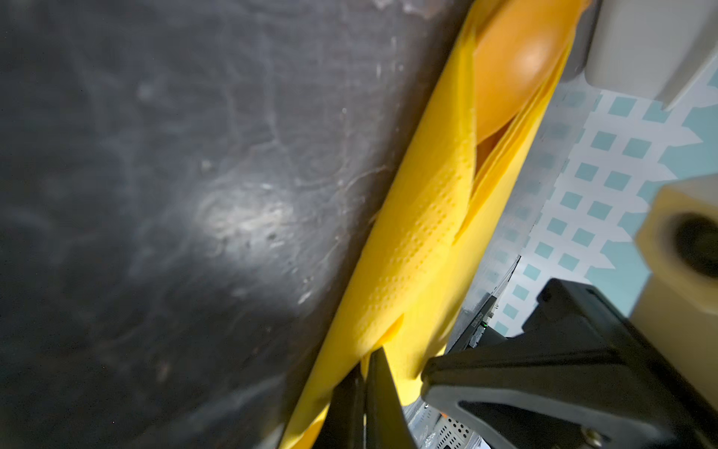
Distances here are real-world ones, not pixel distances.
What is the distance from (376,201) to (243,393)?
0.182 feet

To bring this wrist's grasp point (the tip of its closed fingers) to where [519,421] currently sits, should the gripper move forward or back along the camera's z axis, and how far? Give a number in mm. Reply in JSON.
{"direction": "forward", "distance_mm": 29}

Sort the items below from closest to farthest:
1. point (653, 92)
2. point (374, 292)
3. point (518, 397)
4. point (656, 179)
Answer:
point (374, 292)
point (518, 397)
point (653, 92)
point (656, 179)

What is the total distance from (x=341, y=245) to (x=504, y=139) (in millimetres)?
63

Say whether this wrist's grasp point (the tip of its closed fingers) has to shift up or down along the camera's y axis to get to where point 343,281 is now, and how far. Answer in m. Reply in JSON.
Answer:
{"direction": "up", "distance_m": 0.033}

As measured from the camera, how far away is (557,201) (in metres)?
0.558

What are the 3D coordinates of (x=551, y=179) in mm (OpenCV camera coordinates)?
(330, -61, 441)

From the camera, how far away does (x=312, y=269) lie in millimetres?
61

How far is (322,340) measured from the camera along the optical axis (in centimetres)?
7.9

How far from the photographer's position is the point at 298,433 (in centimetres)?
8.1

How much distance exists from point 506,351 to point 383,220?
90 mm

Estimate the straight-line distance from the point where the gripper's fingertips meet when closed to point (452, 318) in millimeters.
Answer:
57

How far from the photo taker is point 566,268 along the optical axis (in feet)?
1.859

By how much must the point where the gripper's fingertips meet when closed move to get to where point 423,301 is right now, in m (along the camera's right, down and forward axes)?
(0.023, -0.021, 0.000)

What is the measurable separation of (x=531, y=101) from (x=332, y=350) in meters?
0.095

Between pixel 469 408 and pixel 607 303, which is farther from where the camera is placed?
pixel 607 303

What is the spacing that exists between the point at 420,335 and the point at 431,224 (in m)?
0.056

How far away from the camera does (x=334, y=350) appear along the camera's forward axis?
0.074 metres

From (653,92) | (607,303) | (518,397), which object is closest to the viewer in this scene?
(518,397)

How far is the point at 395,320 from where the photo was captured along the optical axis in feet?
0.268

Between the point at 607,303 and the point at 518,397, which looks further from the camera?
the point at 607,303

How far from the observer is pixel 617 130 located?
0.483m

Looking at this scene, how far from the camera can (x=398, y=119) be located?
0.204 feet

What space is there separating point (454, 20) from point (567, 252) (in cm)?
67.0

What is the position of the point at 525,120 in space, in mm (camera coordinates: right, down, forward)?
(54, -30, 83)

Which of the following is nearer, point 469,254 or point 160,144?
point 160,144

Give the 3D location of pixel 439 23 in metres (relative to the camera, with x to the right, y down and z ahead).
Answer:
(0.018, -0.042, 0.059)
